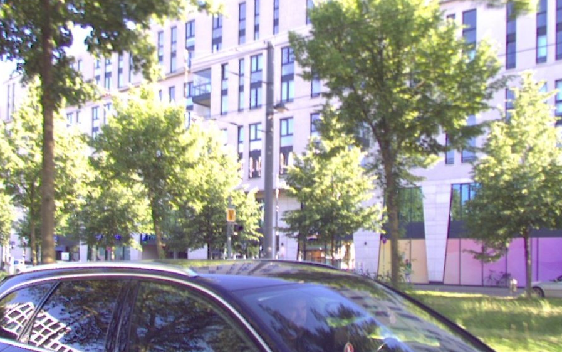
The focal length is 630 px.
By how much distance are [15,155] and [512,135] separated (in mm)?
23043

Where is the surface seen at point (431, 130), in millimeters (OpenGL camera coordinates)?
(4468, 1292, -19096)

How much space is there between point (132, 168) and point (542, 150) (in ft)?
56.0

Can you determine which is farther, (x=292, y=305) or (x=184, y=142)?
(x=184, y=142)

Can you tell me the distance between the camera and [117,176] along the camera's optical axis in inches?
1021

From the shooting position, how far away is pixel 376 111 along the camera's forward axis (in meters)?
18.7

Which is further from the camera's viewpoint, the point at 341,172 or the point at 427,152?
the point at 341,172

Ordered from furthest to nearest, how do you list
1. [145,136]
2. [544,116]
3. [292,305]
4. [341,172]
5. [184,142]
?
[341,172], [544,116], [184,142], [145,136], [292,305]

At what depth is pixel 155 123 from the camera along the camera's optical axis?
23.6 metres

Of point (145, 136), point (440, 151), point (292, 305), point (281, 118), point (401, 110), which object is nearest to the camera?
point (292, 305)

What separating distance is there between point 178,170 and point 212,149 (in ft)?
46.0

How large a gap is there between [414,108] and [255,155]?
35.2 meters

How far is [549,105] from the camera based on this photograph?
2791 centimetres

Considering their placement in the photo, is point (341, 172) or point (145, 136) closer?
point (145, 136)

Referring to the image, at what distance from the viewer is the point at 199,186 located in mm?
25378

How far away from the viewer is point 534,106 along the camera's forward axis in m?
27.5

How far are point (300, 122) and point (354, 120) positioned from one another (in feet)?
96.4

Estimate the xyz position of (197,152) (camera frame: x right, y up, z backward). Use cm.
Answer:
(-355, 95, -2683)

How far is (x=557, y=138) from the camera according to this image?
89.9 ft

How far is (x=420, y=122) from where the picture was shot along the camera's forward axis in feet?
60.4

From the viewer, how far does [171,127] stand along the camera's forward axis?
2451 centimetres

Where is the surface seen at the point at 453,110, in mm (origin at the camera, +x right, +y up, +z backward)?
(5304, 1902, -19794)

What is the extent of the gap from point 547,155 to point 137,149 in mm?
16707
